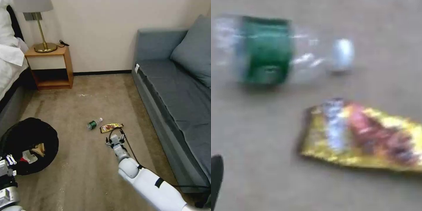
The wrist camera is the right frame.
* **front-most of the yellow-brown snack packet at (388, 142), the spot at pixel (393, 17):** yellow-brown snack packet at (388, 142)
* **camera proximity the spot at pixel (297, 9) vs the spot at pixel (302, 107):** spot at pixel (302, 107)
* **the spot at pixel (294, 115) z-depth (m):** 0.406
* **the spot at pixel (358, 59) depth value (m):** 0.497
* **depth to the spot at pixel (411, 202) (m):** 0.354
